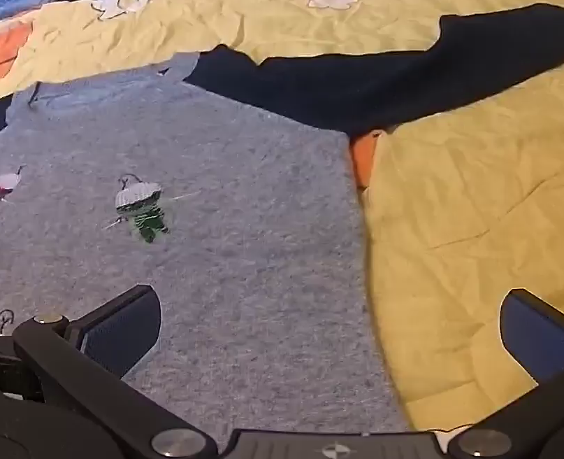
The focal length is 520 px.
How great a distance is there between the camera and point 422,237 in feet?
0.98

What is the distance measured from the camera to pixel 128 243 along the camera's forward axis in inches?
12.81

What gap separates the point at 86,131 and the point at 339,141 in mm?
225

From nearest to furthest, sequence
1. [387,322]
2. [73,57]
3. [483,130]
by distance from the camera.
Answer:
1. [387,322]
2. [483,130]
3. [73,57]

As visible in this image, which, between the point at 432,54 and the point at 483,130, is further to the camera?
the point at 432,54

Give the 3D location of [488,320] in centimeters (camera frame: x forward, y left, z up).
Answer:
(25.2, -10.5, -4.9)

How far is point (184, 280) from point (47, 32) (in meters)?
0.50

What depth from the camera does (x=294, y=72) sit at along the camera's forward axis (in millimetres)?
433

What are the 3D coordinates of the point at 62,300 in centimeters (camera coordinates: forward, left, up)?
(29.6, 13.3, -4.5)

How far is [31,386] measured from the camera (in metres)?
0.09

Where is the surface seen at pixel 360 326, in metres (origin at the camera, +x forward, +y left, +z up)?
(0.257, -0.038, -0.049)

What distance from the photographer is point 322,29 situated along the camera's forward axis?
0.52 m

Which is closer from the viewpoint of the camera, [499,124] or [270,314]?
[270,314]

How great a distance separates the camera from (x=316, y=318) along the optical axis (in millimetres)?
266

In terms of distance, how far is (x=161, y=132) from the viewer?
16.20 inches

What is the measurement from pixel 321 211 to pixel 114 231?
13.7cm

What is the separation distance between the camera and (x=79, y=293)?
299 millimetres

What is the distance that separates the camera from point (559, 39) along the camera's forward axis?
1.434 feet

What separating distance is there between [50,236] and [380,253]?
0.726 feet

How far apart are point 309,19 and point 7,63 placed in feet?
1.26

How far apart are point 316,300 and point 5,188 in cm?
28.0

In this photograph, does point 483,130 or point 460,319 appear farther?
point 483,130

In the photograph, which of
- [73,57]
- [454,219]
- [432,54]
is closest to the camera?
[454,219]
